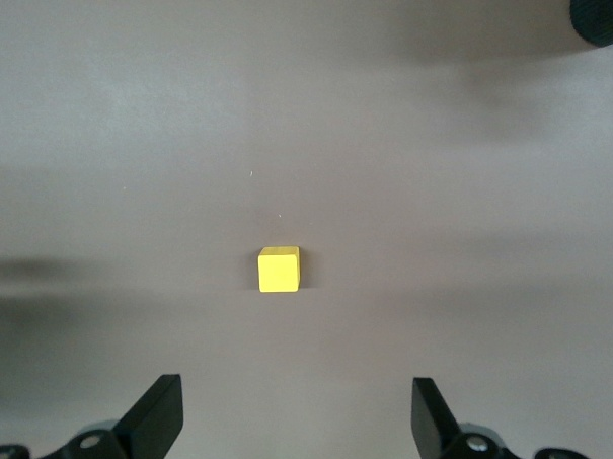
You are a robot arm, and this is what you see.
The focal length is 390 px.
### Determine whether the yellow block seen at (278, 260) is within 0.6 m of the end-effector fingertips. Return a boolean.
True

